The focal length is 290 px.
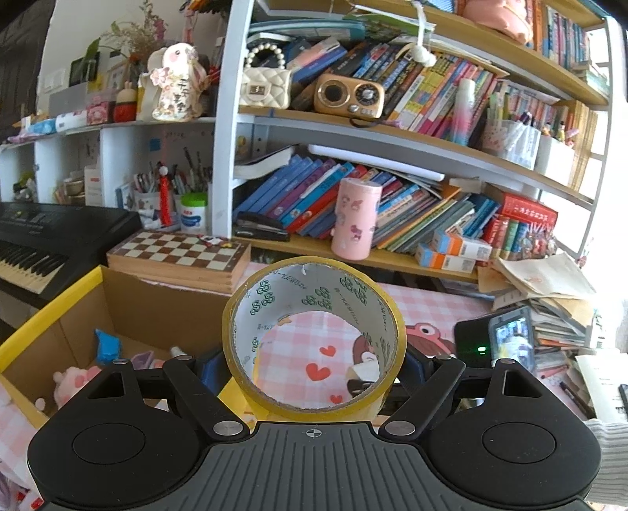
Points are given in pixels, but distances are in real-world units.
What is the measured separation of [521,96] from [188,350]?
87.1 cm

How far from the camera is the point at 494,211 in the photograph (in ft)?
2.022

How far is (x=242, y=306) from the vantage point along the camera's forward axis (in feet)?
0.383

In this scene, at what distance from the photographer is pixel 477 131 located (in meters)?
0.553

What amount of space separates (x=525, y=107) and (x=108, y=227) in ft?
3.473

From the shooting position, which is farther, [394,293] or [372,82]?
[394,293]

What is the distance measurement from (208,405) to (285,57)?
630mm

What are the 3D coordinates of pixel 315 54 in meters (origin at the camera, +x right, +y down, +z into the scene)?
(0.000, -0.448, 0.490)

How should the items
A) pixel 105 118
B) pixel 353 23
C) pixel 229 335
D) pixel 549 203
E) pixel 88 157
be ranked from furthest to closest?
pixel 88 157 → pixel 549 203 → pixel 105 118 → pixel 353 23 → pixel 229 335

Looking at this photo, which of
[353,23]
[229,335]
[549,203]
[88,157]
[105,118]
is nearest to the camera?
[229,335]

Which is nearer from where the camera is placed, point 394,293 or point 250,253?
point 394,293

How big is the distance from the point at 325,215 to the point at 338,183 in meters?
0.079

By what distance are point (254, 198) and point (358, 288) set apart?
588 mm

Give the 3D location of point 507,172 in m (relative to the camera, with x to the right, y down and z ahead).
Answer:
(0.487, -0.249, 0.599)

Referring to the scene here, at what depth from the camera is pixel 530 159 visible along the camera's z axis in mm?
474

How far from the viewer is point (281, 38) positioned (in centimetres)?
45.1

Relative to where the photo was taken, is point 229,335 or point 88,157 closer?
point 229,335

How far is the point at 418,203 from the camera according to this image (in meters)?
0.639

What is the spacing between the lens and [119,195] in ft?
2.320

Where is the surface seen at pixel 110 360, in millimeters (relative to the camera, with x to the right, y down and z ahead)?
(-268, 117, 300)

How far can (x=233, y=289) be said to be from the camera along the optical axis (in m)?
0.522

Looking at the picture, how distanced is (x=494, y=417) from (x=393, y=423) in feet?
0.088

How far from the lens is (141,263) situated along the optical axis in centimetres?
48.7
